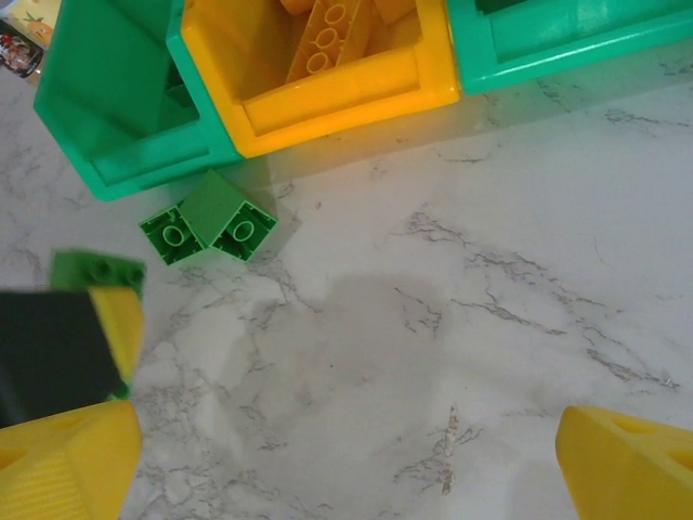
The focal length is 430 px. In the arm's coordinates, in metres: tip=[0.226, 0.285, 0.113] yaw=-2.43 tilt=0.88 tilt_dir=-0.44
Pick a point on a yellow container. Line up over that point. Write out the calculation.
Yellow container: pixel (244, 43)
Going straight down, the gripper lands at: (455, 424)
Error right in the picture ≈ -0.088 m
Error up in the picture ≈ 0.198 m
Picture right, in the arm's axes = (cos(yaw), sin(yaw)) = (cos(-2.43), sin(-2.43)) = (-0.757, -0.653)
Picture up, in the arm's axes = (-sin(yaw), cos(yaw)) = (0.653, -0.757)
Move = error right · picture right + error up · picture up = -0.088 · (-0.757, -0.653) + 0.198 · (0.653, -0.757) = (0.196, -0.092) m
New position = tip + move = (0.226, 0.285) + (0.196, -0.092) = (0.422, 0.193) m
Length of the move = √(0.196² + (-0.092)²) = 0.217 m
Lined up to begin with (within 0.02 m)? 0.217 ≥ 0.02, so no
